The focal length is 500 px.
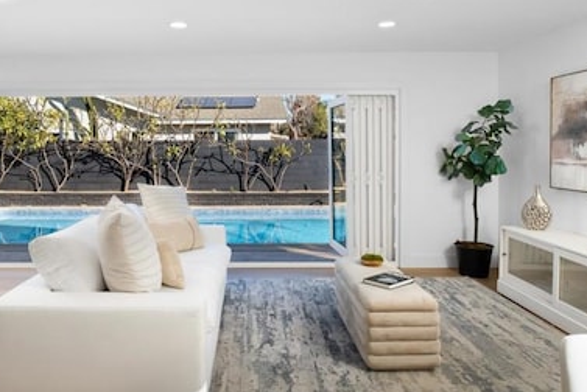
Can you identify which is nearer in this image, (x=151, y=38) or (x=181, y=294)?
(x=181, y=294)

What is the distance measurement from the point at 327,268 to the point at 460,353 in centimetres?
231

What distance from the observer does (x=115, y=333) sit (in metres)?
2.26

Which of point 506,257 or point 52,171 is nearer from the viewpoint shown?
point 506,257

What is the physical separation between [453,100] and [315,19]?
2.19m

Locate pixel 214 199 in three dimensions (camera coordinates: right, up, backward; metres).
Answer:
(-1.68, -0.07, -10.35)

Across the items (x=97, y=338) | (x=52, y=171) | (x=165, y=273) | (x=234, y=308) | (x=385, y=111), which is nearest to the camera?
(x=97, y=338)

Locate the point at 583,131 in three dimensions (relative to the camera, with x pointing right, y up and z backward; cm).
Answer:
(226, 52, -410)

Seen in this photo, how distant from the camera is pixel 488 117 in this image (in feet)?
16.7

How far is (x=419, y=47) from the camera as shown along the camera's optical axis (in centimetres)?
509

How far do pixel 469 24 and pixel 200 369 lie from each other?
3.47 metres

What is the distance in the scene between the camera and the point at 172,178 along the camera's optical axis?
10.4 m

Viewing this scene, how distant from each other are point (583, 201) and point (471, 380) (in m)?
2.11

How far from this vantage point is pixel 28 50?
4.69m

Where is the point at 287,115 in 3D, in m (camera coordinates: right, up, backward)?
(-0.16, 1.85, -11.33)

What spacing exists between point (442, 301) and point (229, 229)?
539cm

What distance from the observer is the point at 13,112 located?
32.4ft

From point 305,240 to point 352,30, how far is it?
15.6ft

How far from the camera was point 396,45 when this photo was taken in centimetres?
499

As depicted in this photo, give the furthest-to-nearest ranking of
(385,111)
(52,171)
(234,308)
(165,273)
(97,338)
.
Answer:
(52,171) → (385,111) → (234,308) → (165,273) → (97,338)

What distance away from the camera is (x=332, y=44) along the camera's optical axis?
15.8 ft

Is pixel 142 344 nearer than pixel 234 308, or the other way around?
pixel 142 344

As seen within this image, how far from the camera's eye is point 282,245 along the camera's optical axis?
22.5 ft
